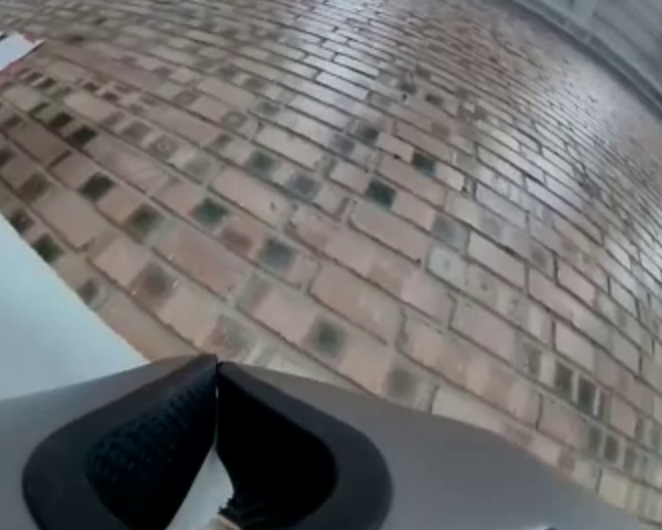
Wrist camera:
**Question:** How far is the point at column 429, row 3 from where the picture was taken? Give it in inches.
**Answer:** 45.4 in

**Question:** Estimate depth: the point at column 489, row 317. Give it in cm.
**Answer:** 42.7 cm

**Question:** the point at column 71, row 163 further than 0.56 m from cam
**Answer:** no

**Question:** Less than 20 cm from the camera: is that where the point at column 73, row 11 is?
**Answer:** no

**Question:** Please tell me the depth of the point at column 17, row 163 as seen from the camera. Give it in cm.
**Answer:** 27.7 cm

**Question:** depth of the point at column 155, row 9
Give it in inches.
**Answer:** 22.5 in

